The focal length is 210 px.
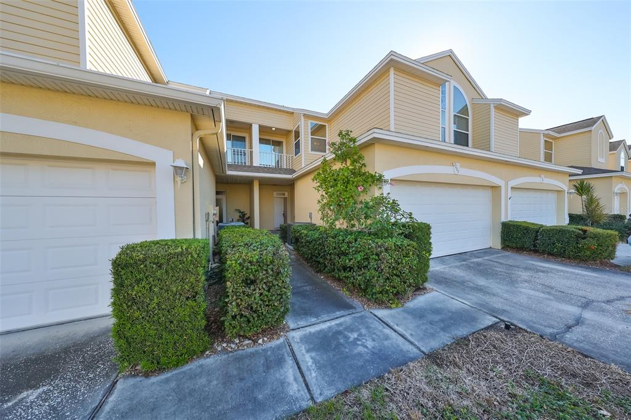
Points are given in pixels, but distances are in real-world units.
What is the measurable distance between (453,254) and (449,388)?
5802 mm

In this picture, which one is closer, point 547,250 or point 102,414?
point 102,414

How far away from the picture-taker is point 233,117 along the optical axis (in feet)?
34.9

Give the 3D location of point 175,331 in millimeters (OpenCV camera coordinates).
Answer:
(-1518, 1324, 2312)

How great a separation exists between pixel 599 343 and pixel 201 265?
5018 mm

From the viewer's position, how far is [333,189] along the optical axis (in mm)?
5320

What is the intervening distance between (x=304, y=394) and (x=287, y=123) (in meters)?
11.9

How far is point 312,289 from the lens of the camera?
14.3ft

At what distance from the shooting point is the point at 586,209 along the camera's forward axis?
919cm

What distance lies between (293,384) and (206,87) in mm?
11962

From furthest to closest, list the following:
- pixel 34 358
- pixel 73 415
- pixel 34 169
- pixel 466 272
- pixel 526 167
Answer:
pixel 526 167, pixel 466 272, pixel 34 169, pixel 34 358, pixel 73 415

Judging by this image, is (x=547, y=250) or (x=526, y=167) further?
(x=526, y=167)

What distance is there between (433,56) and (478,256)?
717cm

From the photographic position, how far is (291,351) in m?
2.56

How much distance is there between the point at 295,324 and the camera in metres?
3.08

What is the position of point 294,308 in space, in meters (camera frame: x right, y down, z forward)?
(-0.35, 1.65, 3.56)

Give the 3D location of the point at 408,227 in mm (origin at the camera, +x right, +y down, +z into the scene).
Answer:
(1939, 367, 4445)

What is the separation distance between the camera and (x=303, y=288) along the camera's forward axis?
440cm

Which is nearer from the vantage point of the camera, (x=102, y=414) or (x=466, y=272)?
(x=102, y=414)

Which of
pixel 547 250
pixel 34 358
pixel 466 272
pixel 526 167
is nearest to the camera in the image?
pixel 34 358

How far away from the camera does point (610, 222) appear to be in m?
10.0

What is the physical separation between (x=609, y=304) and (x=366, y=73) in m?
7.94

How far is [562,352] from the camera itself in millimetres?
2502
